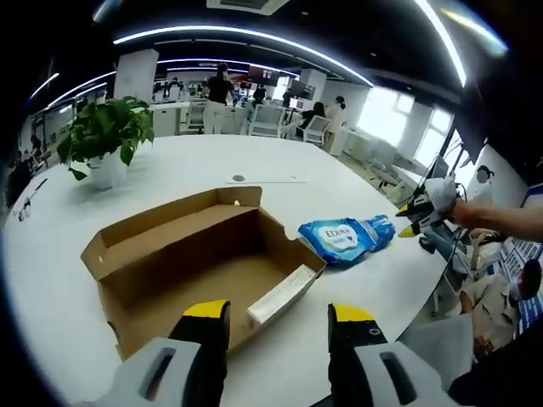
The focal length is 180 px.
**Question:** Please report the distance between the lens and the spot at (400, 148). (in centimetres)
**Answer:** The depth is 341.4 cm.

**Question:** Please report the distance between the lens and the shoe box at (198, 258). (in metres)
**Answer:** 0.269 m, roughly.

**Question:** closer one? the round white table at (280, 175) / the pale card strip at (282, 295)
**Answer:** Going with the pale card strip.

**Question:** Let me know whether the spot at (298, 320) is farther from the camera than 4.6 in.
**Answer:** Yes.

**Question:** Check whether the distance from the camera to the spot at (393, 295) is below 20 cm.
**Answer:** No.

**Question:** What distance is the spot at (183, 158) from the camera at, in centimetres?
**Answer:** It's roughly 60.1 cm from the lens.

